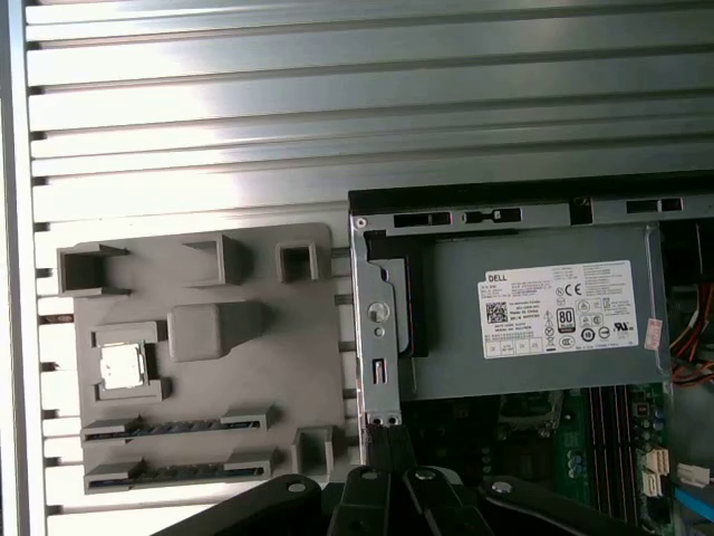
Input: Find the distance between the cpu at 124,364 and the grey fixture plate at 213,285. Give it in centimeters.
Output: 10.3
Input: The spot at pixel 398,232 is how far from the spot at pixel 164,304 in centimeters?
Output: 24.5
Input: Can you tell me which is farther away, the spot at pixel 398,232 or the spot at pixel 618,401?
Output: spot at pixel 618,401
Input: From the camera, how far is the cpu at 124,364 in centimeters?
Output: 35.3
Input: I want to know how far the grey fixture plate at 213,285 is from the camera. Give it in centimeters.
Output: 33.6
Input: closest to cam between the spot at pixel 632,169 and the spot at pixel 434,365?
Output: spot at pixel 434,365
